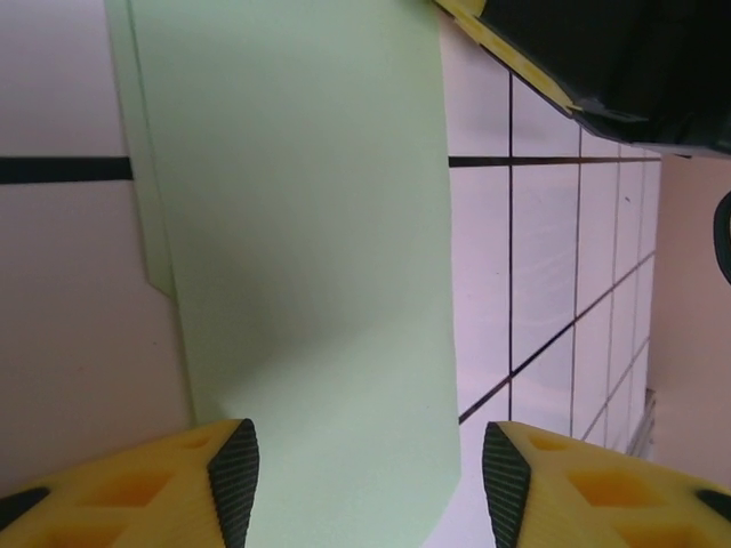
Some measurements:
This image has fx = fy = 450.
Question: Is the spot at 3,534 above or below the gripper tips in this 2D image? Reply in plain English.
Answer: The spot at 3,534 appears below the gripper tips in the 2D image.

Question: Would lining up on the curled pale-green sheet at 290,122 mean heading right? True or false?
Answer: false

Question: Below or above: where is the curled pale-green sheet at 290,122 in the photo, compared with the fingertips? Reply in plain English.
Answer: The curled pale-green sheet at 290,122 appears above the fingertips in the photo.

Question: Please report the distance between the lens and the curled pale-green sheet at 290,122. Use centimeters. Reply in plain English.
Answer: About 10.4 centimeters.

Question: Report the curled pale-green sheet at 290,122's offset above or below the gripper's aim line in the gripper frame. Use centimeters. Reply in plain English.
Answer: Just 5.8 centimeters up.

